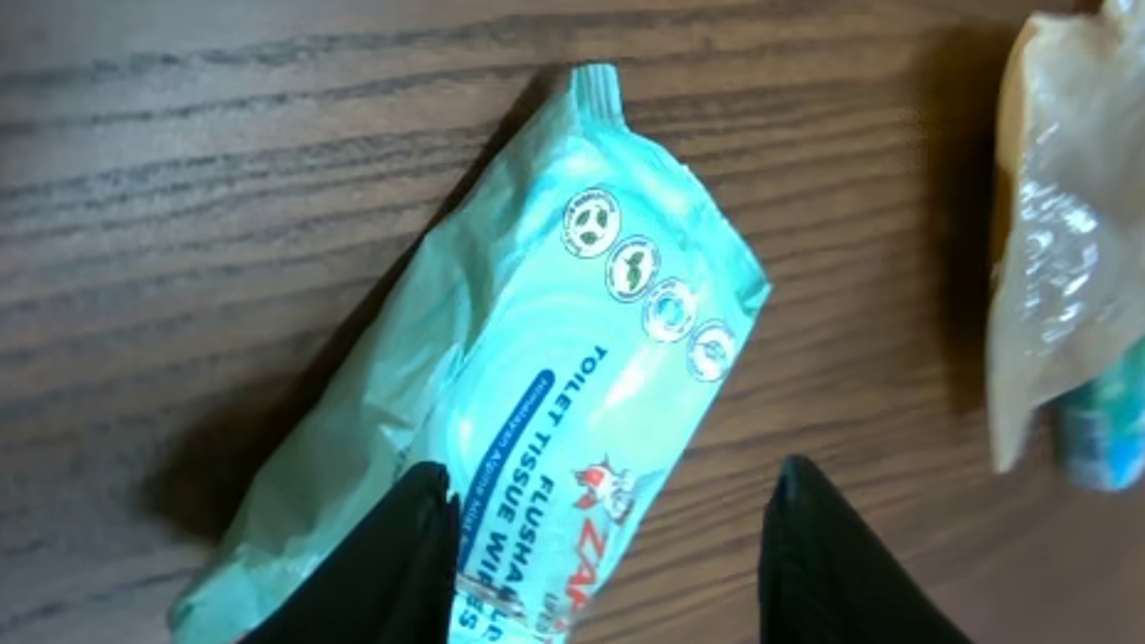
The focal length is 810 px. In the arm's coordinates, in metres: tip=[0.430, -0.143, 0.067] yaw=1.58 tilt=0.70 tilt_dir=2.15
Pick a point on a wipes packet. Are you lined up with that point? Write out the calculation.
Wipes packet: pixel (541, 361)
Going straight down, the gripper lands at: (376, 388)
Offset right in the picture ≈ 0.032 m
Offset up in the picture ≈ 0.001 m
Picture right, in the arm's axes = (cos(yaw), sin(yaw)) = (cos(1.58), sin(1.58)) = (-0.009, 1.000)
Picture up, in the arm's axes = (-sin(yaw), cos(yaw)) = (-1.000, -0.009)
Move = offset right × picture right + offset up × picture up = 0.032 × (-0.009, 1.000) + 0.001 × (-1.000, -0.009) = (-0.001, 0.032) m
Target = tip + move = (0.430, -0.143) + (-0.001, 0.032) = (0.429, -0.111) m
Length of the move = √((-0.001)² + 0.032²) = 0.032 m
Lined up (within 0.02 m)? 0.032 ≥ 0.02, so no
